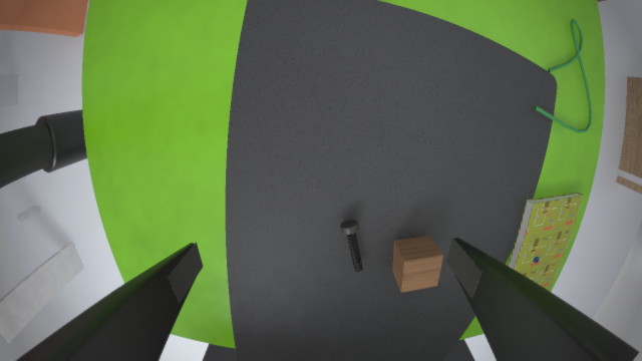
Q: Next, the distance between the bolt @ (350, 230) and the cube @ (416, 263).
A: About 8 cm.
Q: how far between the surface at (208, 20) and the book @ (545, 236)
A: Estimated: 51 cm.
Q: depth of the cube @ (416, 263)
A: Depth: 23 cm.
Q: What's the camera depth reading for the bolt @ (350, 230)?
A: 24 cm from the camera.
Q: Tell me how far into the scene the surface at (288, 124) sits, measured from the camera.
A: It's about 23 cm away.
